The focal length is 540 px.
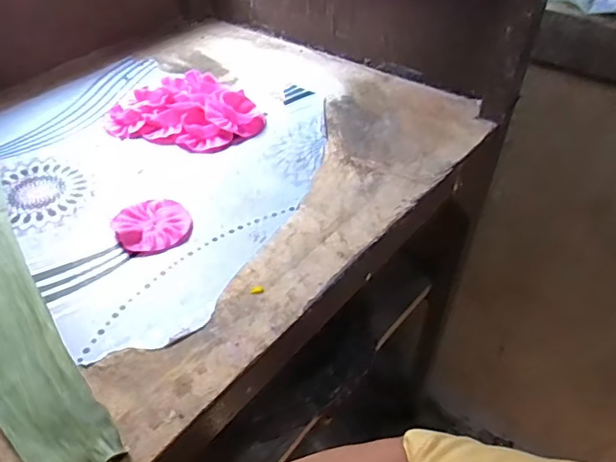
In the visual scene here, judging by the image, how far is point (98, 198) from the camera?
0.542 meters

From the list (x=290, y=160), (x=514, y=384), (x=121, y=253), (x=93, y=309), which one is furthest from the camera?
(x=514, y=384)

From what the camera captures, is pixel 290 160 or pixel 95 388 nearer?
pixel 95 388

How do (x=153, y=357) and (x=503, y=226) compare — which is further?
(x=503, y=226)

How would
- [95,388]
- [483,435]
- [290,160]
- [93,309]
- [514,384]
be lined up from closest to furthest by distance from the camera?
1. [95,388]
2. [93,309]
3. [290,160]
4. [514,384]
5. [483,435]

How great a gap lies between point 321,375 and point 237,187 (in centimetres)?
26.8

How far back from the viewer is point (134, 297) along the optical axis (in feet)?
1.446

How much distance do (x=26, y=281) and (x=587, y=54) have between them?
65.3cm

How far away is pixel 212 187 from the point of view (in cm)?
55.8

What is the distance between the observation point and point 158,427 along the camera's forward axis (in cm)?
35.2

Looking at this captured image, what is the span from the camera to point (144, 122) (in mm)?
632

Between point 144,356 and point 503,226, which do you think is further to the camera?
point 503,226

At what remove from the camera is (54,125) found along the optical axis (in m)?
0.648

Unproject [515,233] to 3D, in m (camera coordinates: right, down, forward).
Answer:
(0.291, 0.006, 0.765)

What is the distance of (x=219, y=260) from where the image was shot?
0.476 meters

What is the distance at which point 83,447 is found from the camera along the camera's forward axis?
0.334 m

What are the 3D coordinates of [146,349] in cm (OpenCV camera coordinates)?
(-12.4, 9.2, 40.1)

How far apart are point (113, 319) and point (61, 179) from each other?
21.8 centimetres

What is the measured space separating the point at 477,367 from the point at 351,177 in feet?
1.754

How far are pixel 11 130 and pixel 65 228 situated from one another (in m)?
0.212

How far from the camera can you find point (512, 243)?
776 millimetres

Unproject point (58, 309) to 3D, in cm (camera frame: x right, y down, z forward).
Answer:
(-20.4, 6.5, 42.8)

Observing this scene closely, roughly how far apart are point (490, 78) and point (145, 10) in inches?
20.37
